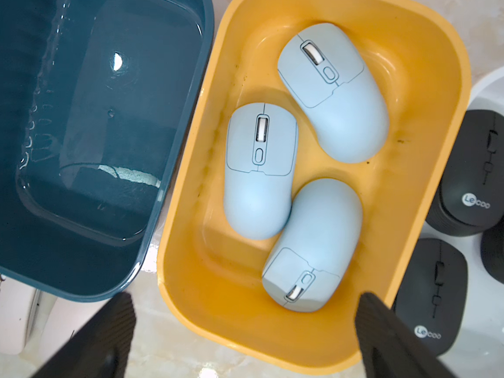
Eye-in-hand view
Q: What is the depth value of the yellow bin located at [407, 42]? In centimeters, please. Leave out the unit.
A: 21.0
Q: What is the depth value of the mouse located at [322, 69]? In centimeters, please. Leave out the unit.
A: 21.5
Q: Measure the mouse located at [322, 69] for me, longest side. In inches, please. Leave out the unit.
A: 4.2
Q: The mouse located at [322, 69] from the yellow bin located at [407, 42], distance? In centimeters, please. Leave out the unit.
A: 6.2
